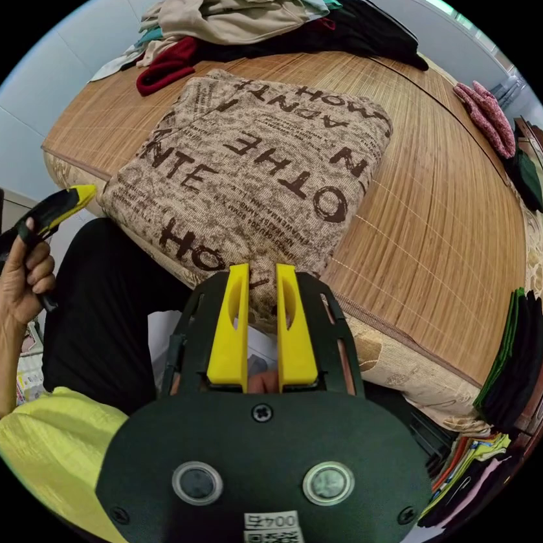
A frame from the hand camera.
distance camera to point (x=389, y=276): 198 millimeters.
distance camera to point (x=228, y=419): 41 millimeters.
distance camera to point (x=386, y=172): 212 millimeters.
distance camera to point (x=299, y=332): 76 millimeters.
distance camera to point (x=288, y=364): 64 millimeters.
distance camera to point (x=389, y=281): 197 millimeters.
